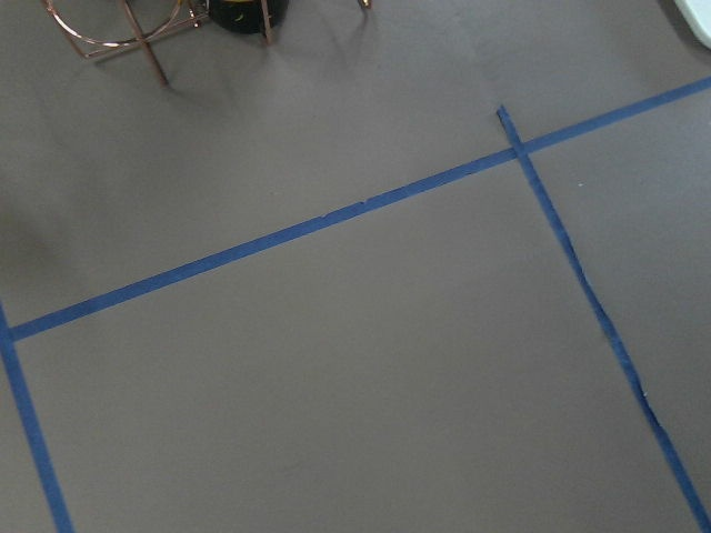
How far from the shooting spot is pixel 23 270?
0.36m

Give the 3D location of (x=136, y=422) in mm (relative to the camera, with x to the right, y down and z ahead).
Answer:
(-148, 103, 347)

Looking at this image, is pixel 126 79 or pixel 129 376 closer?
pixel 129 376

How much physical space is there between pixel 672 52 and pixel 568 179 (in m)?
0.16

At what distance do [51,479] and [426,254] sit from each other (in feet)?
0.97

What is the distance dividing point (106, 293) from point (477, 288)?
266 millimetres

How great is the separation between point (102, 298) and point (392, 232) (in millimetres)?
212

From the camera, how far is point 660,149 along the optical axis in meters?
0.42

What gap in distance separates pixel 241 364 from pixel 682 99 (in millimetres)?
417

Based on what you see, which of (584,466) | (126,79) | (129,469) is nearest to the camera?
(129,469)

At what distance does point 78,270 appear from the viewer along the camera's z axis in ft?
1.19

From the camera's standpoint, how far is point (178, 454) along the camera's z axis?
0.35 metres

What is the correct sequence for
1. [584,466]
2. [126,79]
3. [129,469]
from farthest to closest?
[126,79] > [584,466] > [129,469]

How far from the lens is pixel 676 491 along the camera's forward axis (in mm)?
369

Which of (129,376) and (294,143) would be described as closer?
(129,376)

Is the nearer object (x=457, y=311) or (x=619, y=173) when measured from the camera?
(x=457, y=311)

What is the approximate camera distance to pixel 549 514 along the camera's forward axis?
35.9 centimetres

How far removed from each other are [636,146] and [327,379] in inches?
12.20

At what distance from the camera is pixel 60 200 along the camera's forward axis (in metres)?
0.37

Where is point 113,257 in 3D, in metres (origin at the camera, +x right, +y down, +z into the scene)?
(-0.172, -0.009, 0.367)

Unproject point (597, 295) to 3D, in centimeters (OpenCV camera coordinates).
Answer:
(18.3, 2.0, 39.2)

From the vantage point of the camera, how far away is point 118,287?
14.30 inches

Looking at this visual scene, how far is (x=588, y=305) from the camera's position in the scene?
0.39m
